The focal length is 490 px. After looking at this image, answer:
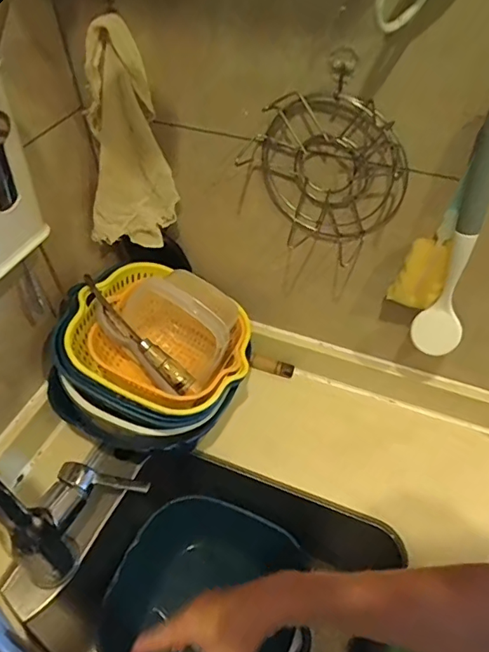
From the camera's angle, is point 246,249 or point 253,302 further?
point 253,302

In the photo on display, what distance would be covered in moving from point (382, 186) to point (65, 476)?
475mm

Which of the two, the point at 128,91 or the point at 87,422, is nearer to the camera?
the point at 128,91

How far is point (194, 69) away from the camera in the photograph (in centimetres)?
49.7

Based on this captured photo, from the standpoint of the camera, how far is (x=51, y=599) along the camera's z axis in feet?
1.851

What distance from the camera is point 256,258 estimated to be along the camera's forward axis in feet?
2.159

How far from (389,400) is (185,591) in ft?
1.362

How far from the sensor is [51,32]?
1.672 ft

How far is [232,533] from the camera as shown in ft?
2.339

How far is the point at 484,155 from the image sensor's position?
431mm

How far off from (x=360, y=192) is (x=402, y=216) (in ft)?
0.166

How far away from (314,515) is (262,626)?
0.954 feet

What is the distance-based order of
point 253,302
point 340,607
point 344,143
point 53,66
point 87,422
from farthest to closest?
point 253,302 > point 87,422 > point 53,66 > point 344,143 > point 340,607

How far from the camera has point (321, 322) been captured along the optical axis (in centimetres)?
70.4

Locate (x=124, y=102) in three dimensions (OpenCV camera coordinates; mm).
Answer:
(-124, -232, 518)

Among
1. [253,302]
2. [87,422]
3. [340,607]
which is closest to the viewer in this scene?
[340,607]

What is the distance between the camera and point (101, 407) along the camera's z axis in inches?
22.51

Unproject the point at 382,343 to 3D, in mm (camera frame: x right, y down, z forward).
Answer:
(195, 24, 685)

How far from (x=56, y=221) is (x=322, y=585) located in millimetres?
494

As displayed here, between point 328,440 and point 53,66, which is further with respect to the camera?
point 328,440

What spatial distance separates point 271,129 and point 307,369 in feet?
1.153

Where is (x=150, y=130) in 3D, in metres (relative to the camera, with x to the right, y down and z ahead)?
(-0.101, -0.210, 0.536)

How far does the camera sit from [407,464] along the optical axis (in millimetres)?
634
